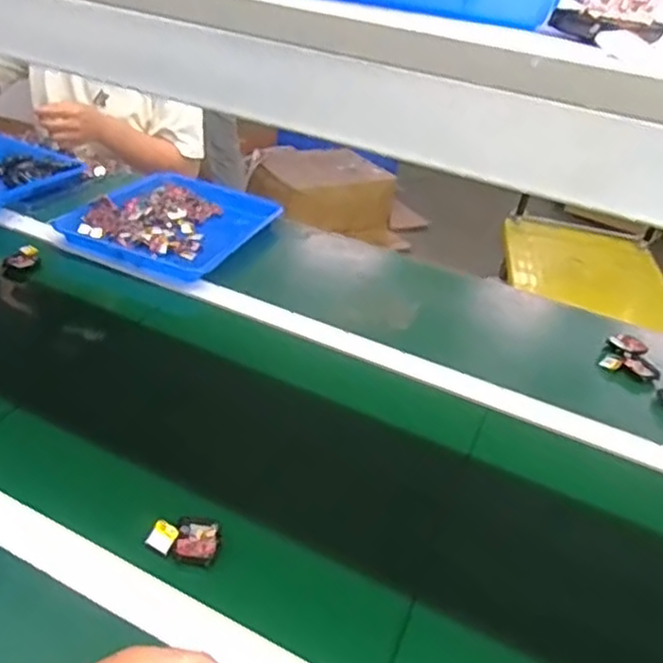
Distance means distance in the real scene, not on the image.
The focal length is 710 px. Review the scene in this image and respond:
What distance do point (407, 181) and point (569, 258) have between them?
693mm

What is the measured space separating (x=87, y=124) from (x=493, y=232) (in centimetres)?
171.2

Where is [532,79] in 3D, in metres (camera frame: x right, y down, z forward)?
(0.078, -0.101, 0.295)

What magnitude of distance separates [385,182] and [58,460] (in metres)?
2.233

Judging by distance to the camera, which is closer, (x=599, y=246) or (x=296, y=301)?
(x=296, y=301)

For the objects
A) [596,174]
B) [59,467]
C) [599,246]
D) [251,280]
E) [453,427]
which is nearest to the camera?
[596,174]

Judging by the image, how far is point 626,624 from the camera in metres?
0.834

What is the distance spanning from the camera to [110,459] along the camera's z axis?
0.615 meters

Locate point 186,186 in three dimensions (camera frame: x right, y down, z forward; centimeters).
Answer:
(-23.9, -23.8, 112.9)

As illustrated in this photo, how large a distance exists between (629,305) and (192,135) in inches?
59.96

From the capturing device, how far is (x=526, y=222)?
8.348 feet

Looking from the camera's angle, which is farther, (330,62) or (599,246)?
(599,246)

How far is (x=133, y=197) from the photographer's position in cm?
106.0

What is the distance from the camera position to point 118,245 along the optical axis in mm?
923

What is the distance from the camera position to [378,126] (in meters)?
0.325

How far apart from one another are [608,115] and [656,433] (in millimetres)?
653

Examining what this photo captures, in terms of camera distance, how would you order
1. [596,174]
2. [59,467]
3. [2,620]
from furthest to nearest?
[59,467]
[2,620]
[596,174]

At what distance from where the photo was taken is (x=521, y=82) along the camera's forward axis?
297 millimetres

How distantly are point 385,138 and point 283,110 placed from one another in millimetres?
52

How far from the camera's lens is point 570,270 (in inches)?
93.93

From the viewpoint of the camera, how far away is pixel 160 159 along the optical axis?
1292mm

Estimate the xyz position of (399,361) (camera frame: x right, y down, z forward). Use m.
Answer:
(0.078, 0.034, 0.881)

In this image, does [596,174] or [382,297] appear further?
[382,297]
